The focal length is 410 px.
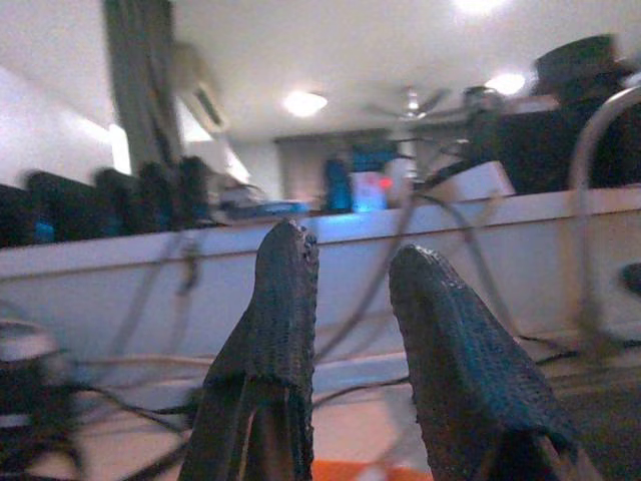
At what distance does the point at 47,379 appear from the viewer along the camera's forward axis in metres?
0.466

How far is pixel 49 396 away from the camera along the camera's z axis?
46.3 centimetres

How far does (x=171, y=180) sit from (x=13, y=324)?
0.278m

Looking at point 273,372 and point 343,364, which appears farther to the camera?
point 343,364

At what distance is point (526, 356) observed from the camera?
6.6 cm

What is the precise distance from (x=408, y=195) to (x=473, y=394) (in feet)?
1.666

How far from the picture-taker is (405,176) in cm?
56.2

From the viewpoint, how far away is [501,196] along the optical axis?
0.542 metres

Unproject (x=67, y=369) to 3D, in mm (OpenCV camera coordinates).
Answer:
(-316, 154, 499)

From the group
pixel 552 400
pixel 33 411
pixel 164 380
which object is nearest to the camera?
pixel 552 400

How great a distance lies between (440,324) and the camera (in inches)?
2.81

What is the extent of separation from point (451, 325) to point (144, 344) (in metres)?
0.548

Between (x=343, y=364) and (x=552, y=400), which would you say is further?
(x=343, y=364)

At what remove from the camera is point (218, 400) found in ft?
0.200

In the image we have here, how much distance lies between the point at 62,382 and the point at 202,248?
22.8 centimetres

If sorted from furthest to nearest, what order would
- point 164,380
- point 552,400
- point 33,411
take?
1. point 164,380
2. point 33,411
3. point 552,400

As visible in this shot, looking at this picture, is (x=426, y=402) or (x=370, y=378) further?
(x=370, y=378)

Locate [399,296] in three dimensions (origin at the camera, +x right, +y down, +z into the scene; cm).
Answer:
(1.7, 1.2, 9.3)

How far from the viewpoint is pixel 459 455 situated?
0.061m

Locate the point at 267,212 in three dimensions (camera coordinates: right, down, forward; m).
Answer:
(-0.069, -0.038, 0.503)

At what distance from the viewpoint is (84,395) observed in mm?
516

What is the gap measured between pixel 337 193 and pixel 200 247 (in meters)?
0.215

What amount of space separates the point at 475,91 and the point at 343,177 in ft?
1.385
